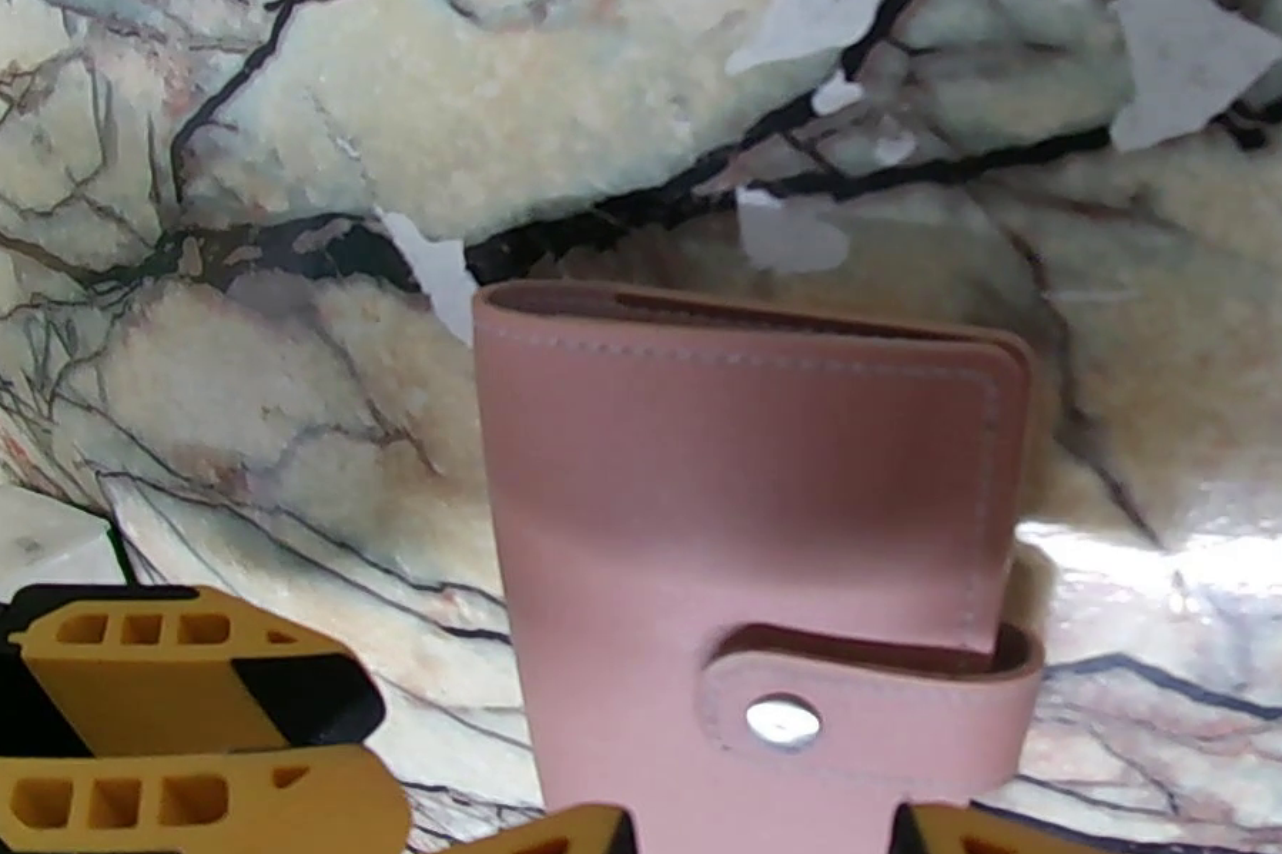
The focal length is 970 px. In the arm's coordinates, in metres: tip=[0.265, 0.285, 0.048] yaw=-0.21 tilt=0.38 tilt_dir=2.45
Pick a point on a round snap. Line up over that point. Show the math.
Round snap: at (782, 722)
Going straight down, the gripper lands at: (866, 616)
Gap right in the picture ≈ -0.010 m
Gap up in the picture ≈ -0.015 m
Picture right, in the arm's axes = (cos(yaw), sin(yaw)) = (cos(-0.21), sin(-0.21)) = (0.978, -0.208)
Picture up, in the arm's axes = (-sin(yaw), cos(yaw)) = (0.208, 0.978)
Move = gap right × picture right + gap up × picture up = -0.010 × (0.978, -0.208) + (-0.015) × (0.208, 0.978) = (-0.013, -0.013) m
Goal = tip + move = (0.265, 0.285) + (-0.013, -0.013) = (0.252, 0.272) m
Distance to move = √((-0.013)² + (-0.013)²) = 0.018 m
Already lined up (within 0.02 m)? 0.018 < 0.02, so yes
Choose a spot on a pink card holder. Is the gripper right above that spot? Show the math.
Pink card holder: at (756, 513)
Going straight down, the gripper lands at: (866, 616)
Gap right in the picture ≈ -0.015 m
Gap up in the picture ≈ 0.013 m
Picture right, in the arm's axes = (cos(yaw), sin(yaw)) = (cos(-0.21), sin(-0.21)) = (0.978, -0.208)
Picture up, in the arm's axes = (-sin(yaw), cos(yaw)) = (0.208, 0.978)
Move = gap right × picture right + gap up × picture up = -0.015 × (0.978, -0.208) + 0.013 × (0.208, 0.978) = (-0.012, 0.016) m
Goal = tip + move = (0.265, 0.285) + (-0.012, 0.016) = (0.253, 0.301) m
Distance to move = √((-0.012)² + 0.016²) = 0.02000 m
Lined up (within 0.02 m)? 0.02000 ≥ 0.02, so no
